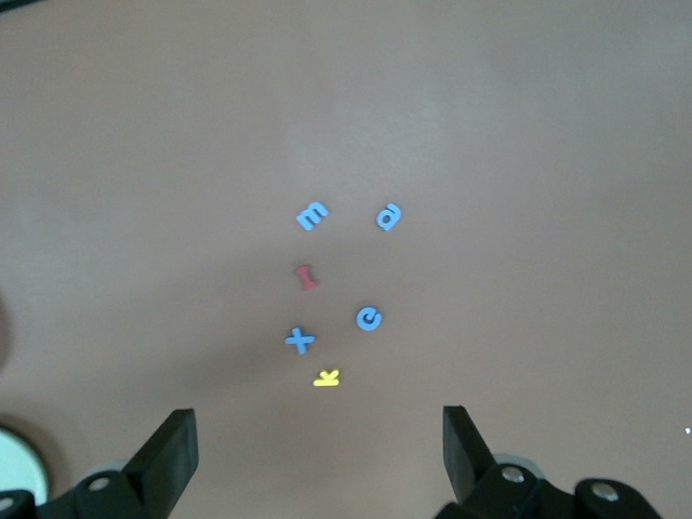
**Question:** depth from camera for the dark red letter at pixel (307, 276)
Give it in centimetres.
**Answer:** approximately 55.6 centimeters

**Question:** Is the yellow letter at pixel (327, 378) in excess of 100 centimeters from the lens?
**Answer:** no

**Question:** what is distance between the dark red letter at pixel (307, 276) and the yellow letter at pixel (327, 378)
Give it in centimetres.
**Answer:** approximately 14.7 centimeters

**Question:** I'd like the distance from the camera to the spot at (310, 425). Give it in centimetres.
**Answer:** approximately 59.2 centimeters

